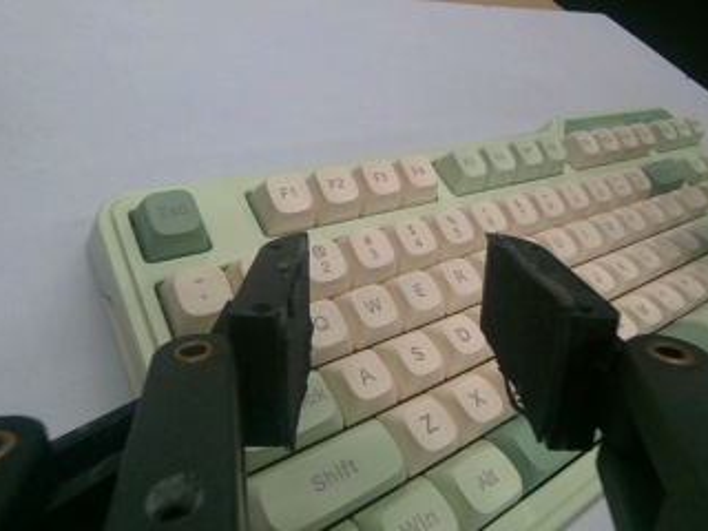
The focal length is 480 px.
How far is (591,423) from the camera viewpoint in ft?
0.249

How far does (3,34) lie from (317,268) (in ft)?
0.680

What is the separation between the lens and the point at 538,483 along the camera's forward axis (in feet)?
0.445

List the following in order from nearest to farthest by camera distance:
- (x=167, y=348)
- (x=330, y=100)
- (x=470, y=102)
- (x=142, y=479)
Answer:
1. (x=142, y=479)
2. (x=167, y=348)
3. (x=330, y=100)
4. (x=470, y=102)

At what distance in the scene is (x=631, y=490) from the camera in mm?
65

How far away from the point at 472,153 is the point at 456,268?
0.205 feet

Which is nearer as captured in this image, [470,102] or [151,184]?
[151,184]

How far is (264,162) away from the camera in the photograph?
0.224 metres

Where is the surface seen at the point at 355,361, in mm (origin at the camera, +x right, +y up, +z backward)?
(0, -27, -135)

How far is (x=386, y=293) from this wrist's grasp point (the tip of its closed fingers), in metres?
0.041

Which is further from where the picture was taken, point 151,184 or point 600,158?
point 600,158

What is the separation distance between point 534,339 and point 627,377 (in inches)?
0.66

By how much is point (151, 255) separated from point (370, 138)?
0.512 ft

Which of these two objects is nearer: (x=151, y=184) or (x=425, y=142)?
(x=151, y=184)

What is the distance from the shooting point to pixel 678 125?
0.970ft

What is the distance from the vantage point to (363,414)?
0.128 meters

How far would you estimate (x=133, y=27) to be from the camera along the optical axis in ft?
0.855

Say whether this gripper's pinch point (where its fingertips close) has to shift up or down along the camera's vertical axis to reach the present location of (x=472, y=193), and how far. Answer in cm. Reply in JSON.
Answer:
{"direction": "up", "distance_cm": 3.3}

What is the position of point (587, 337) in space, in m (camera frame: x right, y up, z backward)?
(0.035, -0.011, -0.072)

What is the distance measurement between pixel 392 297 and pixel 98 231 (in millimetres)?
92

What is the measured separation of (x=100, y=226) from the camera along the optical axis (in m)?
0.140

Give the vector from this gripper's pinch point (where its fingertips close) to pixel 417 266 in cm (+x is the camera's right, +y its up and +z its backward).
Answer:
(1.3, 0.2, -5.5)

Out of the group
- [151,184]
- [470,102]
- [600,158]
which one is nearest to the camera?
[151,184]

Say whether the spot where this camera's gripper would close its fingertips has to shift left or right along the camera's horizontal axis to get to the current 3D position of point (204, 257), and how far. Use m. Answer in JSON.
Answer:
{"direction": "left", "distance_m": 0.054}

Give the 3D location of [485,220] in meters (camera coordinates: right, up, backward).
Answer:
(0.051, 0.018, -0.186)

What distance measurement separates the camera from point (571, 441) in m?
0.077

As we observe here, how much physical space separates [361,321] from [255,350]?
7.1 cm
